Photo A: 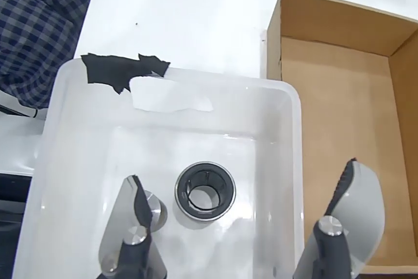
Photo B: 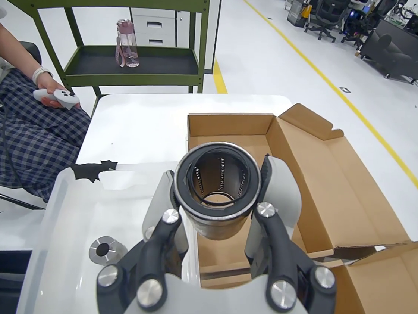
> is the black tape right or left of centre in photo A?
left
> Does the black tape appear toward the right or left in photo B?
left
